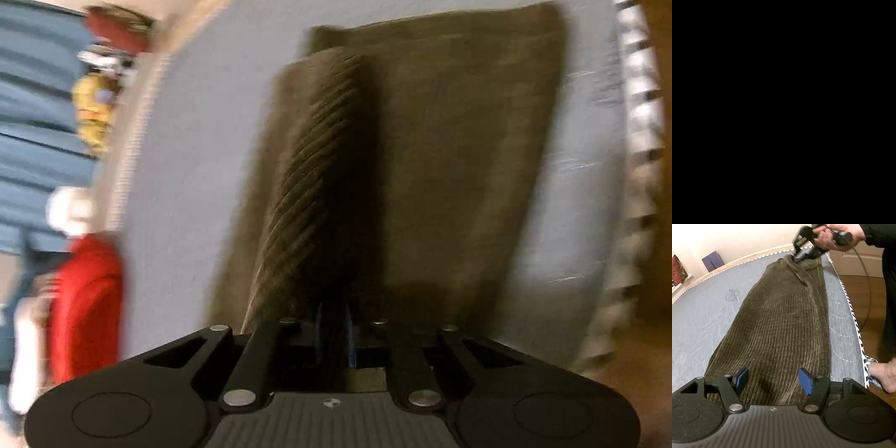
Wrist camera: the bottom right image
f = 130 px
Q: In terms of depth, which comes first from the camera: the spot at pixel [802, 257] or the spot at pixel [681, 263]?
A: the spot at pixel [802, 257]
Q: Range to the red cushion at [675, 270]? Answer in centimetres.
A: 92.9 centimetres
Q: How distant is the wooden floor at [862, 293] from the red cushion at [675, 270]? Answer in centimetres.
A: 192.2 centimetres
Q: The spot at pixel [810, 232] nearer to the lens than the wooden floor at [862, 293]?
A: yes
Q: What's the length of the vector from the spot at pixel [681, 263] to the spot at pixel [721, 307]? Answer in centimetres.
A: 133.3 centimetres
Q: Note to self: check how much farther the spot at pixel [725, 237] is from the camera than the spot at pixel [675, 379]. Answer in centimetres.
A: 72.9 centimetres
